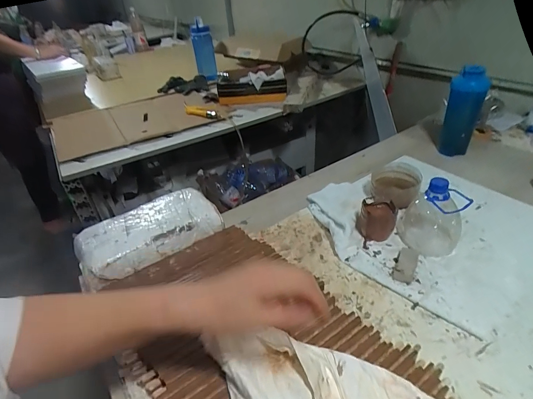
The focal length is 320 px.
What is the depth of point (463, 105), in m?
0.815
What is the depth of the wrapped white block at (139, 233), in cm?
58.9
